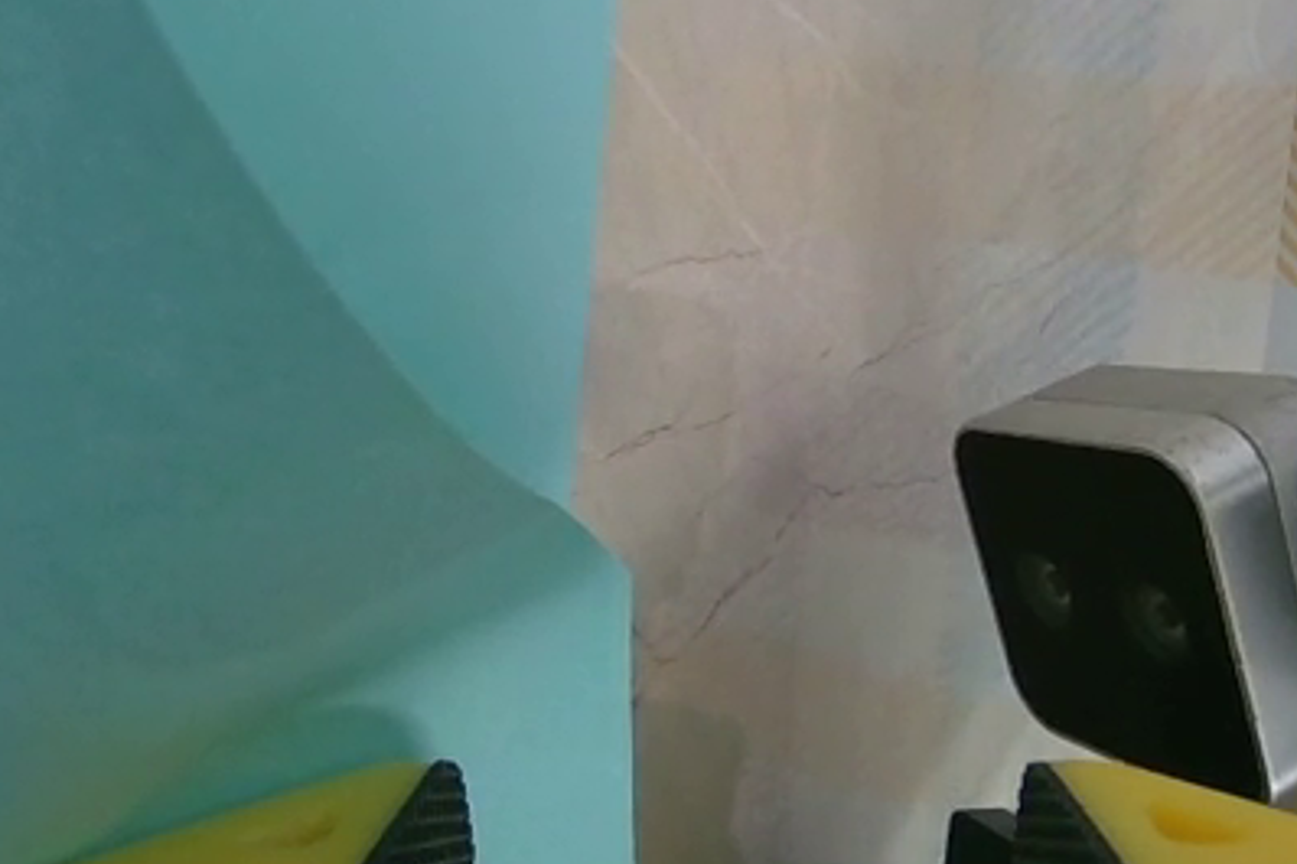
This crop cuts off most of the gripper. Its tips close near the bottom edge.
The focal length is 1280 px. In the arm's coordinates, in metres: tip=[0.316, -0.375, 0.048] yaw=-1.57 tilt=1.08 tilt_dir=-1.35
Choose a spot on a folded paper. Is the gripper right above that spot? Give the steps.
Folded paper: pixel (197, 278)
Going straight down, the gripper lands at: (472, 739)
Error right in the picture ≈ -0.020 m
Error up in the picture ≈ 0.042 m
Picture right, in the arm's axes = (cos(yaw), sin(yaw)) = (cos(-1.57), sin(-1.57)) = (0.001, -1.000)
Picture up, in the arm's axes = (-sin(yaw), cos(yaw)) = (1.000, 0.001)
Move = error right × picture right + error up × picture up = -0.020 × (0.001, -1.000) + 0.042 × (1.000, 0.001) = (0.042, 0.020) m
New position = tip + move = (0.316, -0.375) + (0.042, 0.020) = (0.358, -0.355) m
Distance to move = √(0.042² + 0.020²) = 0.047 m
Lined up (within 0.02 m)? 0.047 ≥ 0.02, so no
